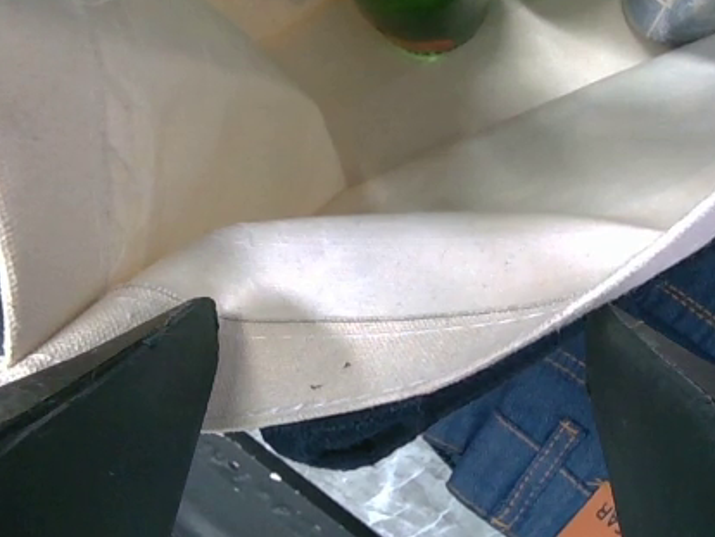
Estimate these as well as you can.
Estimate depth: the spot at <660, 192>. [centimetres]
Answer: 20.5 centimetres.
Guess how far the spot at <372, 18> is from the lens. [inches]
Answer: 11.6 inches.
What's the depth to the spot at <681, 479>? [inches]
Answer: 3.6 inches.
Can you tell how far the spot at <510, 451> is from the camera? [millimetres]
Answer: 304 millimetres.
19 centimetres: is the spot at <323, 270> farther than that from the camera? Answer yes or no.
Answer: No.
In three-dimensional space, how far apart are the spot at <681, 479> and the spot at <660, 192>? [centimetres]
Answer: 13.6 centimetres.
